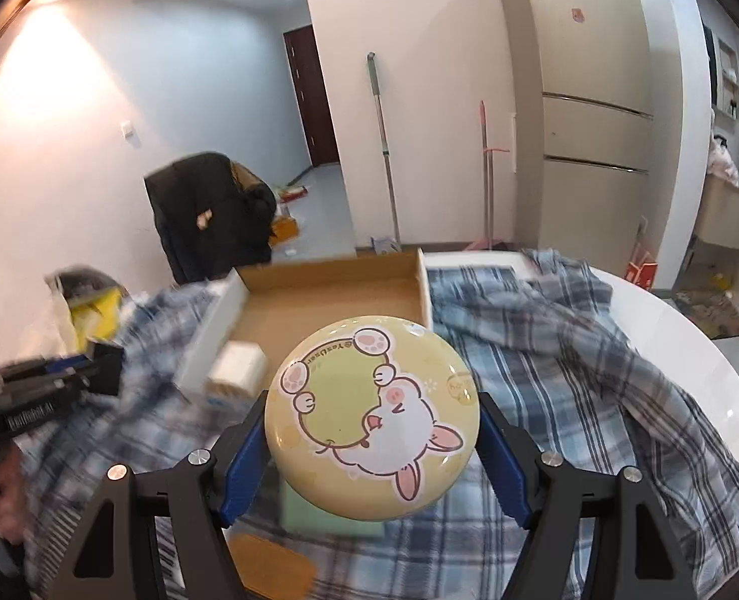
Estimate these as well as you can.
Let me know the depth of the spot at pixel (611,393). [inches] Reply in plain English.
The spot at pixel (611,393) lies at roughly 8 in from the camera.
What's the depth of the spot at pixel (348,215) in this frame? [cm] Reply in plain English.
The range from the camera to the spot at pixel (348,215) is 251 cm.
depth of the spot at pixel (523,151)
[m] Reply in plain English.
The range from the camera to the spot at pixel (523,151) is 1.20 m.
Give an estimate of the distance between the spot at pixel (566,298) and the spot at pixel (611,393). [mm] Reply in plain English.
The Euclidean distance from the spot at pixel (566,298) to the spot at pixel (611,393) measures 119 mm.
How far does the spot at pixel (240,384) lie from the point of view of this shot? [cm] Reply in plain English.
The distance from the camera to the spot at pixel (240,384) is 27 cm.
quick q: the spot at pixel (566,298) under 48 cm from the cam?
Yep.
